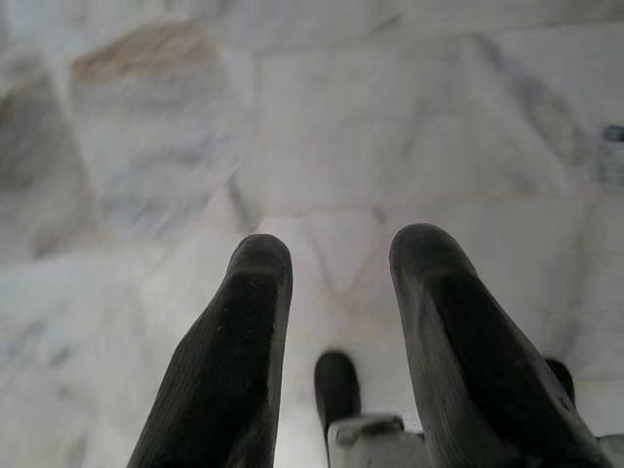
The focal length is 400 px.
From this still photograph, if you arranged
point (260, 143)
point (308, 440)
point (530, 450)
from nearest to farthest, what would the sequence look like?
point (530, 450) < point (308, 440) < point (260, 143)

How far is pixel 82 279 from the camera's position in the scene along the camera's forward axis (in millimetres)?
689

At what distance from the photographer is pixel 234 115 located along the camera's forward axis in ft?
2.395

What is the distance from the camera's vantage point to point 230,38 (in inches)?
30.72

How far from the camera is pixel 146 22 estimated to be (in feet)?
2.626

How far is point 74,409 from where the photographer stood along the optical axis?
65.5 centimetres

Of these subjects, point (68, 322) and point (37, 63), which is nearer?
point (68, 322)

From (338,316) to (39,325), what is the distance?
518 mm

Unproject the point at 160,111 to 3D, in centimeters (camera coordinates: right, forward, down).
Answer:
(-29.7, 74.2, -23.7)

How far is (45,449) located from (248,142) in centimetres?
61.4

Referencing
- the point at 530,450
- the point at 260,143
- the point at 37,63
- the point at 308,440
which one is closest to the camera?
the point at 530,450

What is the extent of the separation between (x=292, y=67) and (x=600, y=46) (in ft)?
2.176

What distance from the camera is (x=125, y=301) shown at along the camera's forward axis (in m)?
0.677

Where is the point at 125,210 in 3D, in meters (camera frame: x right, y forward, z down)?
(-0.345, 0.706, -0.049)

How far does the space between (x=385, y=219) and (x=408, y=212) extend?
0.042 metres

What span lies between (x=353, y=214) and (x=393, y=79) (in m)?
0.306

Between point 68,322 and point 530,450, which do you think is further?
point 68,322

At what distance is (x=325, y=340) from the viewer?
654mm

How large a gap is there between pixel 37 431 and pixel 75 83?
65.0 centimetres

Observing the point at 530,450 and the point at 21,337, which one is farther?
the point at 21,337

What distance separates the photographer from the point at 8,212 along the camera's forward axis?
0.744m

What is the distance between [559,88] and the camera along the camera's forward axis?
0.819 meters

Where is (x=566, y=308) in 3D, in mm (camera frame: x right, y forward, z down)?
(415, 660, 119)
